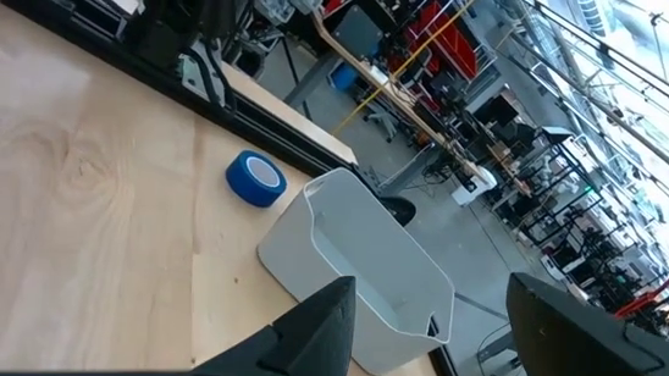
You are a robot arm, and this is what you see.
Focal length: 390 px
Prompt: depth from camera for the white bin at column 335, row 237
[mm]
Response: Around 478 mm.

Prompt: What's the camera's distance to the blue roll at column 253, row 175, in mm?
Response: It's about 405 mm away.

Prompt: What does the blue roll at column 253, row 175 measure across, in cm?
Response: About 6 cm across.

